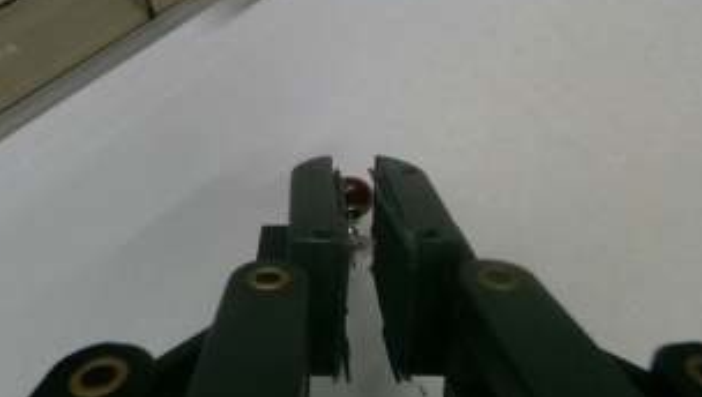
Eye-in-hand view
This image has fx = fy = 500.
> So which is further, the spot at pixel (x=5, y=287) or the spot at pixel (x=601, y=61)? Reply in plain English.
Between the spot at pixel (x=5, y=287) and the spot at pixel (x=601, y=61), the object deeper in the scene is the spot at pixel (x=601, y=61).
> Which is further off, the spot at pixel (x=569, y=128) or the spot at pixel (x=77, y=162)? Reply in plain English.
Checking the spot at pixel (x=569, y=128) against the spot at pixel (x=77, y=162), the farther from the camera turns out to be the spot at pixel (x=569, y=128).
> Need depth of the spot at pixel (x=435, y=148) from the camera. (Unit: cm) Reply in plain English.
The distance between the camera and the spot at pixel (x=435, y=148) comes out to 14.1 centimeters.
